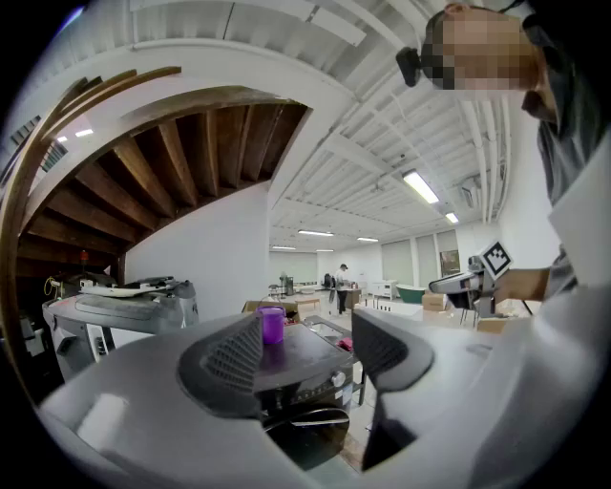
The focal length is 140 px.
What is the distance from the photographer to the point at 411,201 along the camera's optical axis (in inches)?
103.94

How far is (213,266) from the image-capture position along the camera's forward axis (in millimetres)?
1459

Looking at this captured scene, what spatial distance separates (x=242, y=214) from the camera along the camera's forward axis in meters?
1.71

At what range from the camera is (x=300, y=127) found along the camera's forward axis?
1.04 meters

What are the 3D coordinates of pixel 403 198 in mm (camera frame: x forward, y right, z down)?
(2506, 1933, -910)

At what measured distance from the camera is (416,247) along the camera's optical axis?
4667 mm

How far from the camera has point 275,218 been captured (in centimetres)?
365.5

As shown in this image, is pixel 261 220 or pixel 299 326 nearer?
pixel 299 326

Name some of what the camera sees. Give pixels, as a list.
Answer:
- control strip (309, 388)

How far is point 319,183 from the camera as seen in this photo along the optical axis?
2.24m

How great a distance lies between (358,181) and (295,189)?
106.4cm

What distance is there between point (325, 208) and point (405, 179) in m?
1.85

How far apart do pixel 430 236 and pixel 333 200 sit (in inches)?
168.93

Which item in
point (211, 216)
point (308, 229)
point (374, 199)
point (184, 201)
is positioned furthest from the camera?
point (308, 229)

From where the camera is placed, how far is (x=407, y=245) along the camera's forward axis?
16.252ft

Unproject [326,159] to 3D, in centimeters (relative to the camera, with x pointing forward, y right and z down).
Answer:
(169.4, 24.7, -107.6)

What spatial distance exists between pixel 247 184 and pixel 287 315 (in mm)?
1654

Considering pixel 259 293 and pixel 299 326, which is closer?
pixel 299 326
